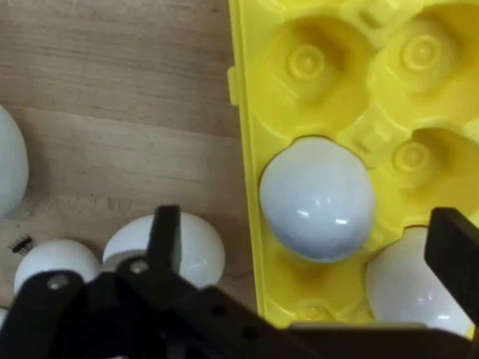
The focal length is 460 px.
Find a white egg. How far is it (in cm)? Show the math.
Position in the image: (315, 191)
Opposite edges: (283, 151), (357, 250)
Apparent size = √((357 - 283)² + (250 - 151)²) = 124 px
Physical size ≈ 4.5 cm
Depth = focal length × physical size / apparent size = 460 × 4.5 / 124 = 16.7 cm
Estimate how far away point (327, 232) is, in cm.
16.3
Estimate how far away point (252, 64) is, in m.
0.163
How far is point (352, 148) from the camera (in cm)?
17.9
